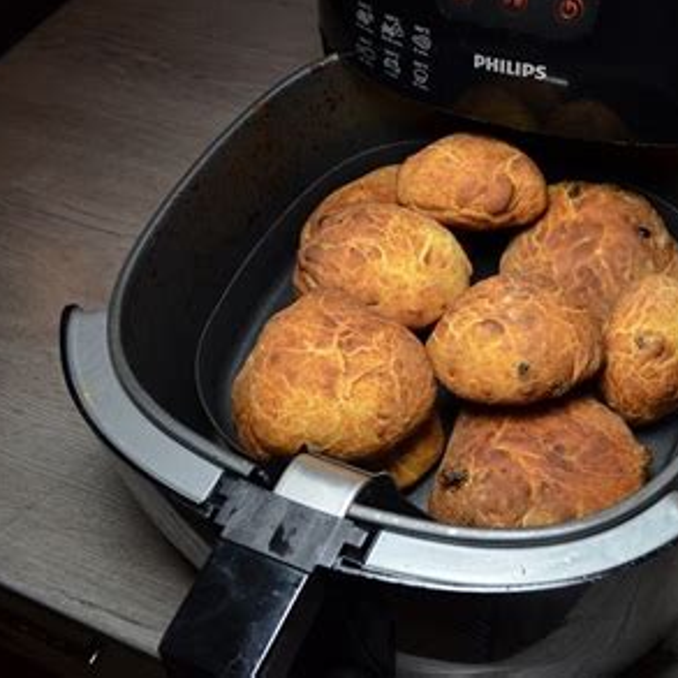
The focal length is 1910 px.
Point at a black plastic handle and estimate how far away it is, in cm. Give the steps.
Position in the image: (255, 586)
Edge pixels: (195, 676), (308, 507)
Apparent size = sqrt((308 - 195)^2 + (676 - 507)^2) = 203 px
Actual size ≈ 6.5 cm
Distance from the camera = focal length * actual size / apparent size = 1910 * 6.5 / 203 = 61.2 cm
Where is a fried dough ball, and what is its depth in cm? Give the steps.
Position in the image: (538, 466)
Edge pixels: (436, 482), (644, 447)
Apparent size = sqrt((644 - 436)^2 + (482 - 447)^2) = 211 px
Actual size ≈ 7.8 cm
Distance from the camera = focal length * actual size / apparent size = 1910 * 7.8 / 211 = 70.6 cm
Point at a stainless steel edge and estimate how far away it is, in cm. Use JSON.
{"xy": [531, 558], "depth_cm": 62.4}
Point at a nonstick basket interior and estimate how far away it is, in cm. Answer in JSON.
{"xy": [482, 248], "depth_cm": 83.3}
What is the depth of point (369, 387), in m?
0.694
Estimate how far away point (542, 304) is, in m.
0.719
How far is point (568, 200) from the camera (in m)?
0.802
